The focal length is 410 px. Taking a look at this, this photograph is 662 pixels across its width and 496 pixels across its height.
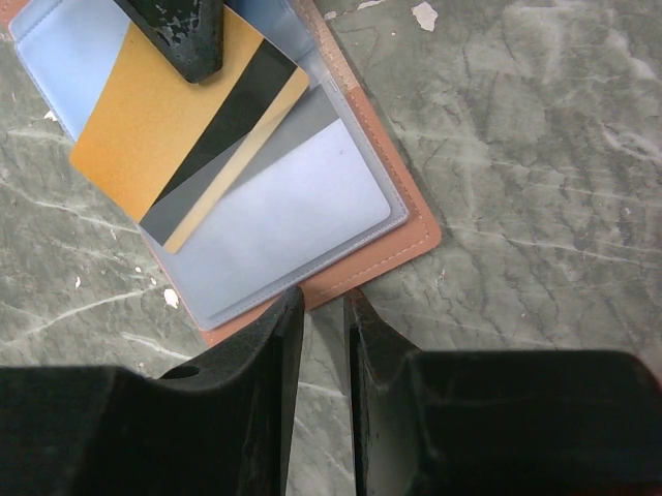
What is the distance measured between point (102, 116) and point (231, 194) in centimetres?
5.2

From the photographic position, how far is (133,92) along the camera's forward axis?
5.35 inches

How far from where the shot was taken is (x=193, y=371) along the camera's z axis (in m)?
0.076

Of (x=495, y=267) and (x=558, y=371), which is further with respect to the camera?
(x=495, y=267)

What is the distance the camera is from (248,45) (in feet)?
0.409

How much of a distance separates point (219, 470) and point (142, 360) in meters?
0.144

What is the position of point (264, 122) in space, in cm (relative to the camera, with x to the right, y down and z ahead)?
(-2.5, -4.1, 13.5)

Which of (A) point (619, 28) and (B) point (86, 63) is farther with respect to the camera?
(B) point (86, 63)

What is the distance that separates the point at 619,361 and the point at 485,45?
0.116 metres

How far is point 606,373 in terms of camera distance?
0.120 ft

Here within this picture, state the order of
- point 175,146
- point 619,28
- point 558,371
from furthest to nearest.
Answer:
point 175,146
point 619,28
point 558,371

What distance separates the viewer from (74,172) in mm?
166

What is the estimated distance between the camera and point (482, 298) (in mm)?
143

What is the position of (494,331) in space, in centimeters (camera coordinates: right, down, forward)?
(5.6, 3.1, 14.4)

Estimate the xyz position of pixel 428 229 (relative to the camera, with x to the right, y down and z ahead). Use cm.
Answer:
(3.1, -0.5, 14.0)

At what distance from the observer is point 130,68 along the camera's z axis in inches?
5.22

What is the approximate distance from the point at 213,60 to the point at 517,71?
9.3cm

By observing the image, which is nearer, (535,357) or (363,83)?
(535,357)

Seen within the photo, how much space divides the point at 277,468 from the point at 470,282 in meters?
0.086

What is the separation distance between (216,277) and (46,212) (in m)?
0.088

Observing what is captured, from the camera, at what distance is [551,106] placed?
12.5cm

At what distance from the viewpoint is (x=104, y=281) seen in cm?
17.5

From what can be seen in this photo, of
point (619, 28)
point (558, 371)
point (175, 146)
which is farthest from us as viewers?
point (175, 146)
